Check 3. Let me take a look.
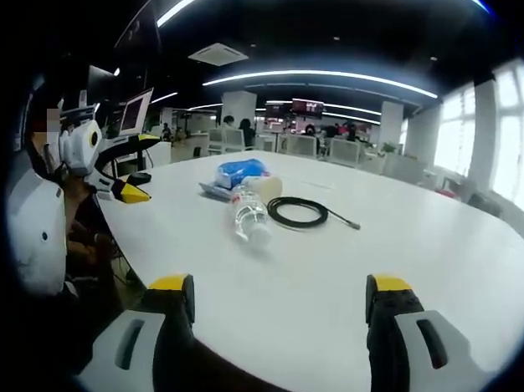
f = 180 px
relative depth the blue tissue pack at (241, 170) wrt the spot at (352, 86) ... -3.615 m
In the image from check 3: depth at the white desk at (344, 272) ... 0.221 m
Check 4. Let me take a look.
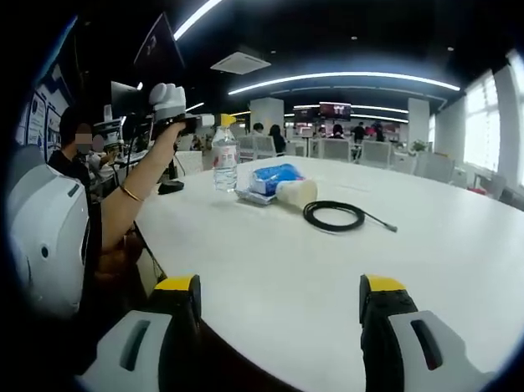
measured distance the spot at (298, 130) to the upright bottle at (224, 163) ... 4.051 m
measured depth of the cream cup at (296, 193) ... 0.381 m
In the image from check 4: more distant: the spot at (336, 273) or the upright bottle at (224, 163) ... The upright bottle at (224, 163)
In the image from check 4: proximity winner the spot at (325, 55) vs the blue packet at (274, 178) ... The blue packet at (274, 178)
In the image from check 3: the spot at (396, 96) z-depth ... 3.593 m
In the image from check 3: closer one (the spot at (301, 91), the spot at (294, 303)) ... The spot at (294, 303)
